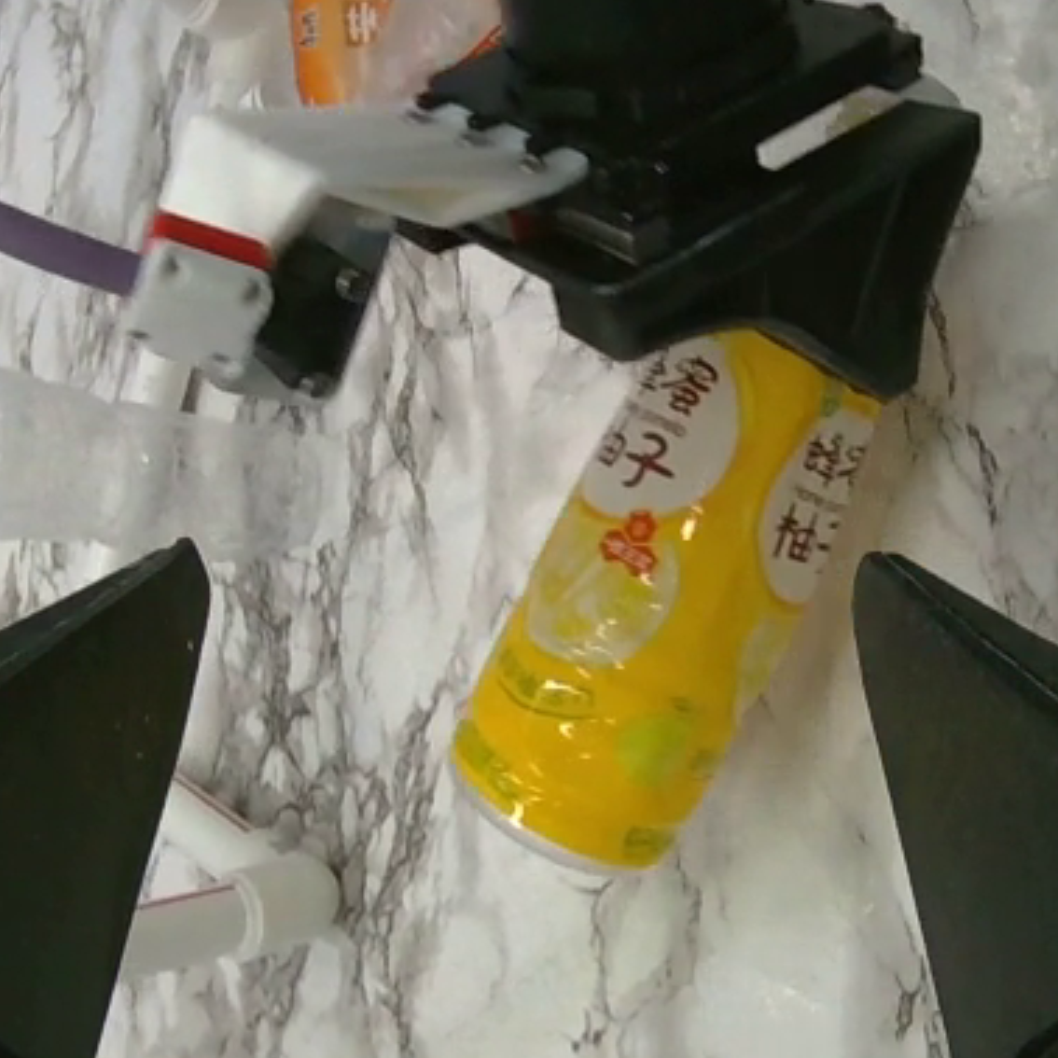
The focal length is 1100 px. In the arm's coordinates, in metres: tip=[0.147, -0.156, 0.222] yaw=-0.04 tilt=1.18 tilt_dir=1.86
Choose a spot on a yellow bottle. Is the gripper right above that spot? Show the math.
Yellow bottle: pixel (653, 622)
Where the gripper would land: (1002, 619)
Gap right in the image ≈ -0.052 m
Gap up in the image ≈ -0.002 m
Image right, in the arm's axes = (cos(yaw), sin(yaw)) = (cos(-0.04), sin(-0.04)) = (0.999, -0.040)
Image up, in the arm's axes = (-sin(yaw), cos(yaw)) = (0.040, 0.999)
Move = gap right * image right + gap up * image up = -0.052 * (0.999, -0.040) + (-0.002) * (0.040, 0.999) = (-0.052, 0.000) m
Target = tip + move = (0.147, -0.156) + (-0.052, 0.000) = (0.095, -0.156) m
Distance to move = sqrt((-0.052)^2 + 0.000^2) = 0.052 m
Lined up (within 0.02 m)? 0.052 >= 0.02, so no
